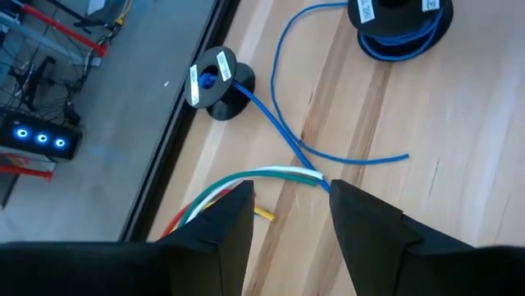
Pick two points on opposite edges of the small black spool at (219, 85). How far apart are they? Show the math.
Real size ≈ 7.2 cm
Endpoints: (195, 63), (244, 108)
Size in pixels = √((244 − 195)² + (108 − 63)²) = 67 px
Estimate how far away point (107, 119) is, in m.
2.114
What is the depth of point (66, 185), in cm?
213.1
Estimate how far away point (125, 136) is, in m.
1.906
